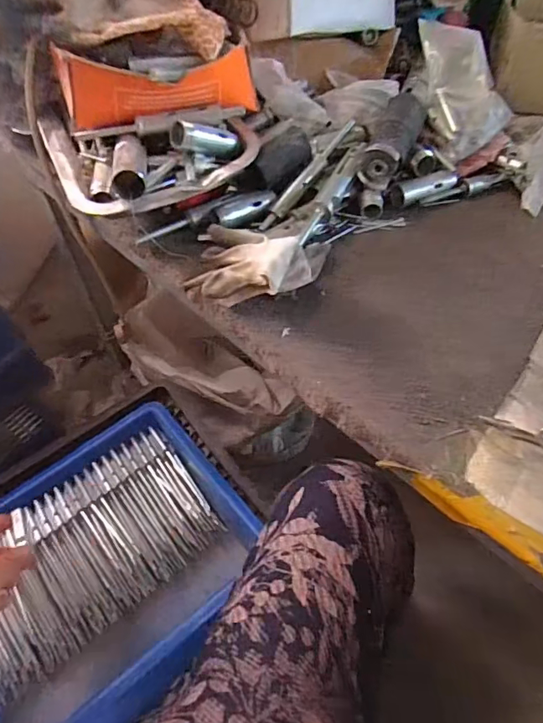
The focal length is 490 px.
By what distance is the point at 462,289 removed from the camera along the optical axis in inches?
17.49

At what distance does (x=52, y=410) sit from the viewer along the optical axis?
36.74 inches

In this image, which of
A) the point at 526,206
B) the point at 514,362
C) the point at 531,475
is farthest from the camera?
the point at 526,206

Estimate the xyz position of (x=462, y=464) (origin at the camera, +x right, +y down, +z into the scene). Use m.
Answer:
(0.134, 0.072, 0.340)

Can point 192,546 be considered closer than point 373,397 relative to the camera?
No

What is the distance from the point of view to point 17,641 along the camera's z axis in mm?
517

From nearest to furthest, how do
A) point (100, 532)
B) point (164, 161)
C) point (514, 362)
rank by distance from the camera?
point (514, 362) < point (164, 161) < point (100, 532)

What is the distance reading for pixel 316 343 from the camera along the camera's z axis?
0.399 meters

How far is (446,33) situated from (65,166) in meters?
0.414

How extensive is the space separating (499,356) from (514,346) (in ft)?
0.061

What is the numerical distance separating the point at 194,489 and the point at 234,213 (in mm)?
336

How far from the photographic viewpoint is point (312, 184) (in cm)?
49.6

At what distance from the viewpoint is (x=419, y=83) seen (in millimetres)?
534

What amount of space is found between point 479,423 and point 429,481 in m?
0.061

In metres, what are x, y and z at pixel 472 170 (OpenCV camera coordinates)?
(0.215, -0.206, 0.521)

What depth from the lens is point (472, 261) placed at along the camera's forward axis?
0.470m

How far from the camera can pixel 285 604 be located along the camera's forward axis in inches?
15.14

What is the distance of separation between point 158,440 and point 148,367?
24.6cm

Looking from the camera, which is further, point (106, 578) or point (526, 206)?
point (106, 578)

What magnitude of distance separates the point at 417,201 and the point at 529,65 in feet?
0.870

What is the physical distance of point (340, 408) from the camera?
0.371m

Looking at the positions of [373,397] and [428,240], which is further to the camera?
[428,240]

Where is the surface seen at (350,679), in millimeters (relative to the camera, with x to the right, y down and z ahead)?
(62, 249, 380)
